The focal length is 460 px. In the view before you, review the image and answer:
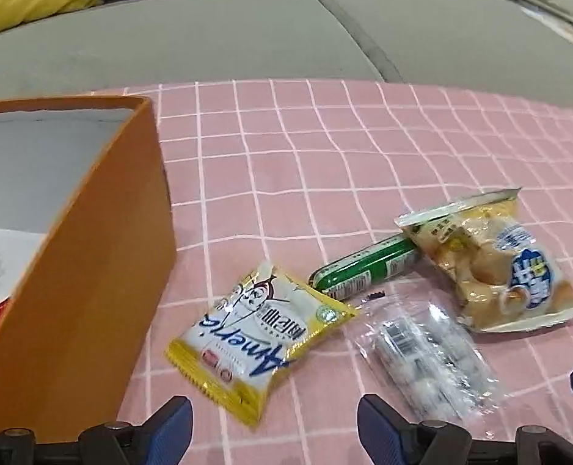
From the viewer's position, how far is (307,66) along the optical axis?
1.770ft

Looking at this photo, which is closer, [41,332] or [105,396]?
[41,332]

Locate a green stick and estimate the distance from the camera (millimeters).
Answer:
[363, 267], 275 millimeters

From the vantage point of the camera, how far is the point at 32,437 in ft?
0.27

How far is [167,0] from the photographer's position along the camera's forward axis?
0.70 meters

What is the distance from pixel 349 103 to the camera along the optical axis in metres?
0.46

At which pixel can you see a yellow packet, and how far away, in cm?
(260,334), 23.5 cm

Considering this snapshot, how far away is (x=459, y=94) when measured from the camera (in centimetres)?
50.1

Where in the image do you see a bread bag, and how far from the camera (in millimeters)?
[498,267], 255 millimeters

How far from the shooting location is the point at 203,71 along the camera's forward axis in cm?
51.0

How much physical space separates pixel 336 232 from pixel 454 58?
17.08 inches

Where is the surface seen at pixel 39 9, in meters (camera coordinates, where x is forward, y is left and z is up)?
(0.680, 0.443, 0.430)

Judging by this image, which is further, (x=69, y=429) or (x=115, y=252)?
(x=115, y=252)

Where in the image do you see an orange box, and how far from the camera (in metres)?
[89,267], 0.174 metres

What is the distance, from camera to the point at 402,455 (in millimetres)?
96

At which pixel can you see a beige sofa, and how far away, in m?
[210, 41], 0.574 m

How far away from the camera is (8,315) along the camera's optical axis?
0.401 feet

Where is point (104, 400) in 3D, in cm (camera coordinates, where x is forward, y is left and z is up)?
(19.7, 8.8, -7.9)

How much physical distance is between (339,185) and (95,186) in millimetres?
219

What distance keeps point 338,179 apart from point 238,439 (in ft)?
0.72

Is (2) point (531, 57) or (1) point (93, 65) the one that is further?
(2) point (531, 57)

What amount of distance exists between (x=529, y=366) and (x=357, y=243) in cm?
14.2
